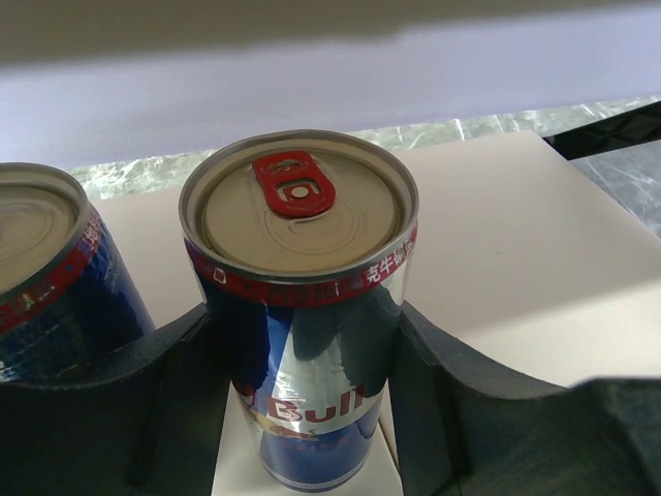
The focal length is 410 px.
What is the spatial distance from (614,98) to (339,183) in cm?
53.3

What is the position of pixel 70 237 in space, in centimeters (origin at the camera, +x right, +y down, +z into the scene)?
(-5.3, -0.3, 8.2)

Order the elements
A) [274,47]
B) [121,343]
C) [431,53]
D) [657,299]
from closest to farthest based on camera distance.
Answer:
1. [121,343]
2. [657,299]
3. [274,47]
4. [431,53]

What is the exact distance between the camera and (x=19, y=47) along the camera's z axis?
11.37 inches

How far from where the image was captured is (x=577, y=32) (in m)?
0.40

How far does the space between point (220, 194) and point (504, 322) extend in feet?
0.63

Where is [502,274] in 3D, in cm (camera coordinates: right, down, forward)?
(10.8, 1.5, 25.2)

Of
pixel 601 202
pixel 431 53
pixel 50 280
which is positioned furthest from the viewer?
pixel 431 53

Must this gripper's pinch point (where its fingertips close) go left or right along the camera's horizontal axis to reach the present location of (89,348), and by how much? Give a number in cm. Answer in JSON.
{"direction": "left", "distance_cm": 4.8}

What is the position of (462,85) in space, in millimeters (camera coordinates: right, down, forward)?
(134, -167, 406)

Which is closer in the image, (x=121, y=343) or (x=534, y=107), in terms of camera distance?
(x=121, y=343)

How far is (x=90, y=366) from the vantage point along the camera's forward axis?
7.8cm

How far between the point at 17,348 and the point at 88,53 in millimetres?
308

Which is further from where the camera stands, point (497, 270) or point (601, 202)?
point (601, 202)

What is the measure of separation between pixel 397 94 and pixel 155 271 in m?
0.28

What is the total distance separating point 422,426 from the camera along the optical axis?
0.09 meters

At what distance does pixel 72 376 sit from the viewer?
0.231 feet

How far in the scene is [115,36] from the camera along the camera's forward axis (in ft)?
0.98

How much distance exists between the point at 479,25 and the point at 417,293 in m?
0.28

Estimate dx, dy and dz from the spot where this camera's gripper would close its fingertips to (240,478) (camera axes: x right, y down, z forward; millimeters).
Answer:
(-32, 79, 21)

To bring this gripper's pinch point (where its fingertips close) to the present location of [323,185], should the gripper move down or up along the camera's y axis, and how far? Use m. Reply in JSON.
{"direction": "up", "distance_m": 0.032}

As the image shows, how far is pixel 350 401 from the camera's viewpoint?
0.11 m

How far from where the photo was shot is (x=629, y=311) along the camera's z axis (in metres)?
0.23

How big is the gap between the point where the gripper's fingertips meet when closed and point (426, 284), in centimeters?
11.6

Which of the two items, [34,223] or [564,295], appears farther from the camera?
[564,295]

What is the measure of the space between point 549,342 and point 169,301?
0.21 m

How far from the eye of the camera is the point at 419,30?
1.162 ft
